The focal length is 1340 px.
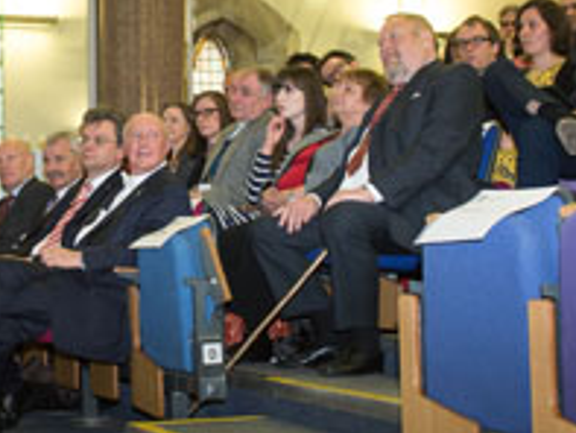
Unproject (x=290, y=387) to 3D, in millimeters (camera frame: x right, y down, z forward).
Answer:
(8, 508, 3954)

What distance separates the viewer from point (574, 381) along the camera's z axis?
7.77 feet

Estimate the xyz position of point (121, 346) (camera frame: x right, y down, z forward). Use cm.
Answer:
(-60, 47, 477)

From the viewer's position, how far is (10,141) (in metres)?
6.72

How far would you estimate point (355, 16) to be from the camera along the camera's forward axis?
29.4 feet

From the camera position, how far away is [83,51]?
8035mm

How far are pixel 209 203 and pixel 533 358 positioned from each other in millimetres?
3415

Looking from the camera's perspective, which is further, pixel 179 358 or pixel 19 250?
pixel 19 250

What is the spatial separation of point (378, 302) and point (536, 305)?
188 centimetres

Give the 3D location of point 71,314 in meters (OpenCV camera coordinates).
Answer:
(-0.77, 0.35, 4.71)

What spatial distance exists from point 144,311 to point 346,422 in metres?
1.17

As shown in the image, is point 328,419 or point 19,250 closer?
point 328,419

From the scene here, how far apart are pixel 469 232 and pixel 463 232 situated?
0.08ft

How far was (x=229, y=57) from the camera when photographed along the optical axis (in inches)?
560

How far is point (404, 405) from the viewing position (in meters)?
2.83

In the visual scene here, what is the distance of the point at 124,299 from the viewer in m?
4.80

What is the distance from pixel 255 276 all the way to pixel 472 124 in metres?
0.95

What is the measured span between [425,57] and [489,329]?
80.3 inches

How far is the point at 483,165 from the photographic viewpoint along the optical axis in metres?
4.88

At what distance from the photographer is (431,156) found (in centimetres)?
423
